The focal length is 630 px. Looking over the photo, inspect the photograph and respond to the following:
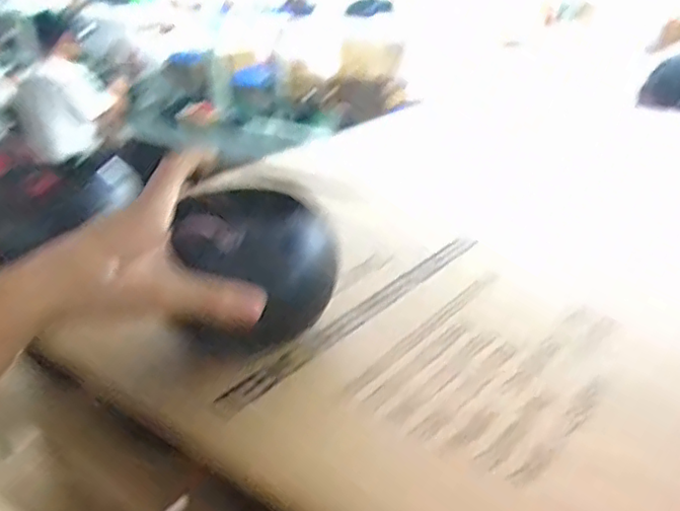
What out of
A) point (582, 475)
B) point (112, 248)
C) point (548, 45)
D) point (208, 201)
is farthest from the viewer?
point (548, 45)

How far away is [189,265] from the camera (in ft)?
1.260

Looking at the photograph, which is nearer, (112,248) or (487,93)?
(112,248)

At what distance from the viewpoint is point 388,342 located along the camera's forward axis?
429 millimetres

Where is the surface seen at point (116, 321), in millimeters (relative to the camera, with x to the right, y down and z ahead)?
(-133, 39, 379)

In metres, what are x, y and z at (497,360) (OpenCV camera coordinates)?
(0.101, 0.067, 0.404)

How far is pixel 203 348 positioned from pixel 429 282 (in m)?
0.186

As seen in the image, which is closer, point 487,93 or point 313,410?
point 313,410

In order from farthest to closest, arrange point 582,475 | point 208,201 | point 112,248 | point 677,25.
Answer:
point 677,25, point 208,201, point 112,248, point 582,475

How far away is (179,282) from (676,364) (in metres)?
0.320

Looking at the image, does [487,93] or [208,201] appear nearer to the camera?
[208,201]

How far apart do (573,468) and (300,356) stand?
0.186 meters

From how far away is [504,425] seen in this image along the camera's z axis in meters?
0.349

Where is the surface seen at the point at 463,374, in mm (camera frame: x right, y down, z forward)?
(77, 74, 394)

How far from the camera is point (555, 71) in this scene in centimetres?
216.5

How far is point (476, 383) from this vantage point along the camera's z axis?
0.384m

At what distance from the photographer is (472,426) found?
35.1 cm

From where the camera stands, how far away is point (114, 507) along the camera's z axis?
536mm

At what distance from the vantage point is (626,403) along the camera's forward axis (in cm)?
36.2

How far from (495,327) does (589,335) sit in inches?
2.42

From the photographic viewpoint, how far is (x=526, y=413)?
358 mm

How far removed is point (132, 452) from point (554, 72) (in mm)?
2048

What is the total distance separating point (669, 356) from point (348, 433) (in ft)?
0.738
